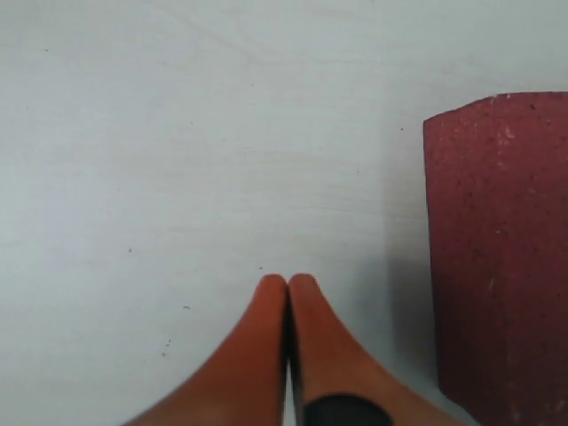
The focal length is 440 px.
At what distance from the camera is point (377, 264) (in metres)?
0.191

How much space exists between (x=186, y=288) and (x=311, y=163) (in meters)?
0.074

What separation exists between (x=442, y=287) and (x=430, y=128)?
0.069 m

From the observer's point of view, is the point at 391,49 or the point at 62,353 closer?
the point at 62,353

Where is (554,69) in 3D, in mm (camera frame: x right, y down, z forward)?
(128, -58, 208)

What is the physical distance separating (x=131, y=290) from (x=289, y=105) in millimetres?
100

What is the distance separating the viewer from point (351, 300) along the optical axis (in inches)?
7.42

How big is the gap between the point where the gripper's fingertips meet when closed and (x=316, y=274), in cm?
6.8

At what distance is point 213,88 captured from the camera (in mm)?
183

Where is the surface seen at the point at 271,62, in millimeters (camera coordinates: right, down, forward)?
(-5, -56, 188)

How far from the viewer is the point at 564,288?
15.0 centimetres

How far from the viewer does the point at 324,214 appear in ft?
0.618

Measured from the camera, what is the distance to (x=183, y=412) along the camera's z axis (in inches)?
2.39

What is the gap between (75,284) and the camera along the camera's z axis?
0.563 feet

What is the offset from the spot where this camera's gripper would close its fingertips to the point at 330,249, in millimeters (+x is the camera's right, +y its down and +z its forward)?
(19, -7, 68)

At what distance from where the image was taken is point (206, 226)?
180 millimetres

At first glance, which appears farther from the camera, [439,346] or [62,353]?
[439,346]

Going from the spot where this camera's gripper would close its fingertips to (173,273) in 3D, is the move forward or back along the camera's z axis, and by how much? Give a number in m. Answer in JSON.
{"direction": "forward", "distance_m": 0.058}

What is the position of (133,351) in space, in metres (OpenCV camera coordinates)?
(-0.059, 0.062, 0.174)

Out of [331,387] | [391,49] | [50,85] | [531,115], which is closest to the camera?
[331,387]

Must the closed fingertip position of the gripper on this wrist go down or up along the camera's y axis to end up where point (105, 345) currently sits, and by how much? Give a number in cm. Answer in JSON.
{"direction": "down", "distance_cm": 2.8}

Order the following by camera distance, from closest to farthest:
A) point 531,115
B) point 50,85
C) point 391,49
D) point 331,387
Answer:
1. point 331,387
2. point 531,115
3. point 50,85
4. point 391,49

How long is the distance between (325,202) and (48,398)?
132mm

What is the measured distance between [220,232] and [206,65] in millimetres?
70

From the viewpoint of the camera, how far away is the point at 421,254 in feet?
0.638

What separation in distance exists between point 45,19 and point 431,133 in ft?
0.540

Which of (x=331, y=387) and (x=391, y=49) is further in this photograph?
(x=391, y=49)
